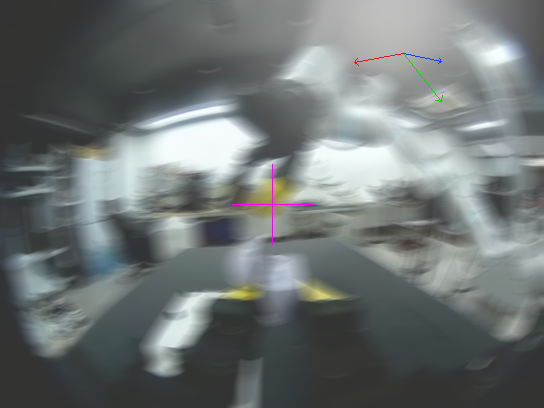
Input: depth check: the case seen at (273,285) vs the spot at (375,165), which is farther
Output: The spot at (375,165)
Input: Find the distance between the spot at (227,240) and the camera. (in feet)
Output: About 9 ft
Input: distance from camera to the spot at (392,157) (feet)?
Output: About 10 ft
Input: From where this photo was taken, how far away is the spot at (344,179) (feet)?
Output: About 10 ft
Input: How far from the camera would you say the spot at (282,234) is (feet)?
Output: About 11 ft
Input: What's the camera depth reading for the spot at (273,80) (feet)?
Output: About 9 ft
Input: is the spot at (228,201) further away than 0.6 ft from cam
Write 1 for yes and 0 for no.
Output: 1
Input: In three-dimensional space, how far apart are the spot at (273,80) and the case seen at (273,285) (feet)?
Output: About 12 ft
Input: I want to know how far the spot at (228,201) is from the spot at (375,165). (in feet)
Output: About 12 ft
